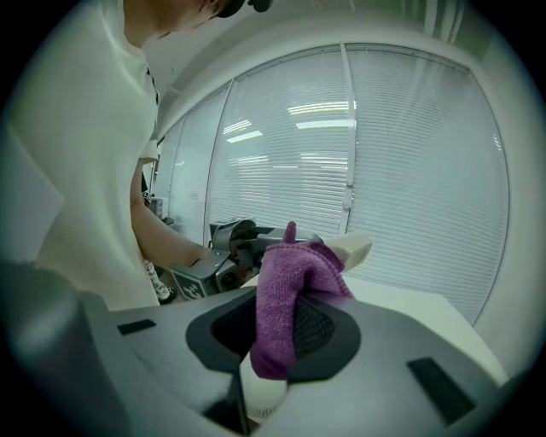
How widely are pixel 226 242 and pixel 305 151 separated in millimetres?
680

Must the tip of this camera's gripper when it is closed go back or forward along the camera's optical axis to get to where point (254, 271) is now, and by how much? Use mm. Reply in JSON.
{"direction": "forward", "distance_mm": 82}

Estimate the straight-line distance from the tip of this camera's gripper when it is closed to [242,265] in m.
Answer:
0.08

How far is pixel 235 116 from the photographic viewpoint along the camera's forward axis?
3.023ft

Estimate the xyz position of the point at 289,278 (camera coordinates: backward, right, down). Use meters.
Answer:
(-0.080, 0.010, 0.039)

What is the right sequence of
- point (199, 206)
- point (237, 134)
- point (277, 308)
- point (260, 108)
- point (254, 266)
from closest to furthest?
point (277, 308) → point (254, 266) → point (260, 108) → point (237, 134) → point (199, 206)

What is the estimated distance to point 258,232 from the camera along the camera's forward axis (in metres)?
0.19

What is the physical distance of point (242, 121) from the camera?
2.889ft

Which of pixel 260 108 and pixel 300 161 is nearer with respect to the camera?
pixel 300 161

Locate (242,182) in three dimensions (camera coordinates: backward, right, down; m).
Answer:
(-0.882, -0.227, -0.266)

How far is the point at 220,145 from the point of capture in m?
1.01

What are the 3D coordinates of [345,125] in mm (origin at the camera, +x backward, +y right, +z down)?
(-533, 371, -494)

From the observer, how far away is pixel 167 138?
1770 mm

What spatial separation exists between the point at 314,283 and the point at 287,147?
2.567 ft

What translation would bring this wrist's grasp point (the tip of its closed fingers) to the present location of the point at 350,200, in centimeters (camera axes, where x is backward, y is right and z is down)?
(-44.1, 35.8, -14.4)

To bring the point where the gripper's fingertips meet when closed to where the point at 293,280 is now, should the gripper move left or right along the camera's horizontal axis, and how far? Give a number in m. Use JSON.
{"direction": "right", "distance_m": 0.020}

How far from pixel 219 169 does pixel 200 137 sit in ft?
2.05

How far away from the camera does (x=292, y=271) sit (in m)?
0.08

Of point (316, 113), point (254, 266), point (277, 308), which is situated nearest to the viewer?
point (277, 308)

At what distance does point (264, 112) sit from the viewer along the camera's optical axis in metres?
0.78

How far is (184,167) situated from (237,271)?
1.75 metres

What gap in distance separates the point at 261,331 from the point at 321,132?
808 mm

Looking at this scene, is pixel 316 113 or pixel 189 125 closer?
pixel 316 113

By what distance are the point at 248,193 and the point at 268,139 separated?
38.3 cm

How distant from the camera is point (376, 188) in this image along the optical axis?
500mm

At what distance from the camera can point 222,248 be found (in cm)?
15.8
